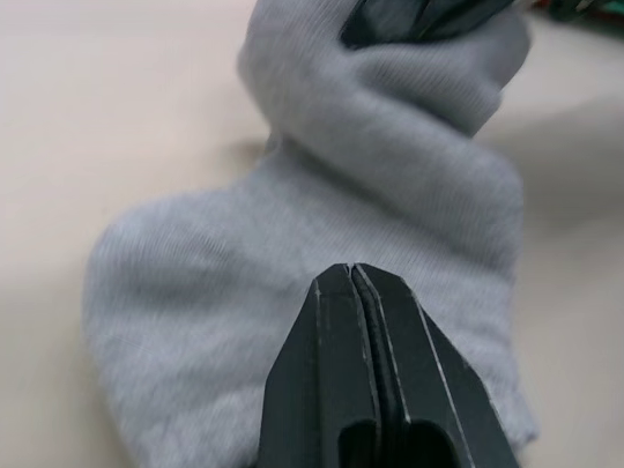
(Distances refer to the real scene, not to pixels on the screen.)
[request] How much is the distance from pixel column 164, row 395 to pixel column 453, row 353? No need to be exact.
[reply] 5 cm.
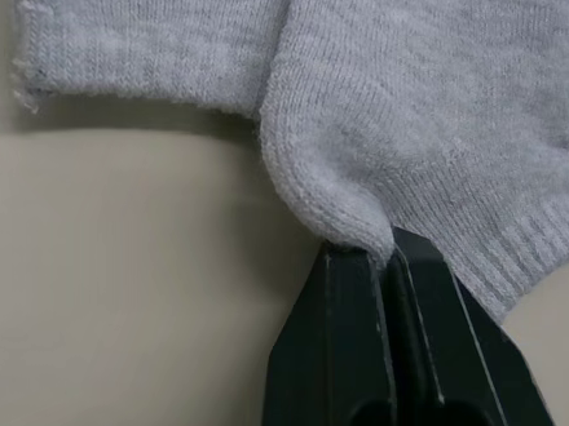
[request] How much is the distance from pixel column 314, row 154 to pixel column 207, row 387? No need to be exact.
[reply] 4 cm.
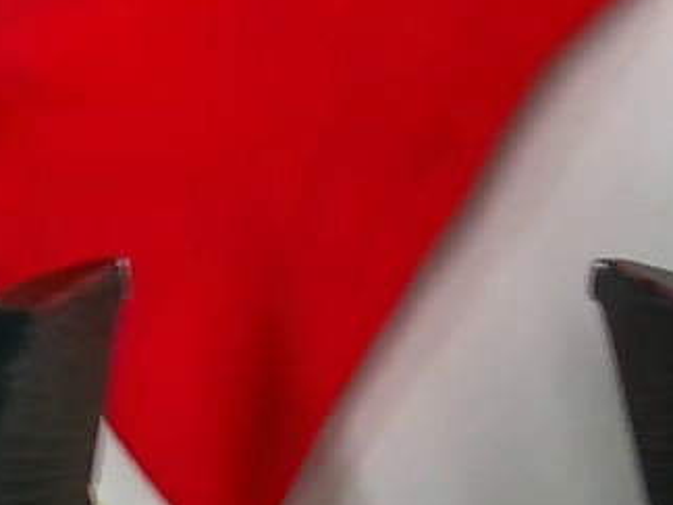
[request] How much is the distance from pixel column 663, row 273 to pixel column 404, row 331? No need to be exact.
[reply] 5 cm.
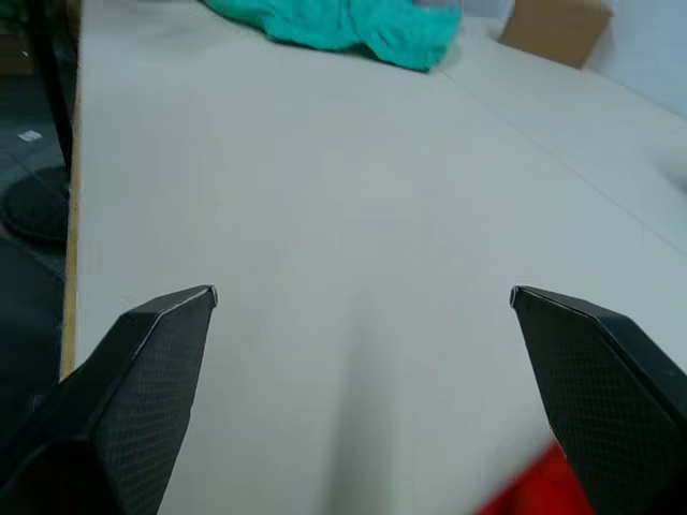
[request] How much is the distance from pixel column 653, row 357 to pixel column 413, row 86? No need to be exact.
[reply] 43 cm.
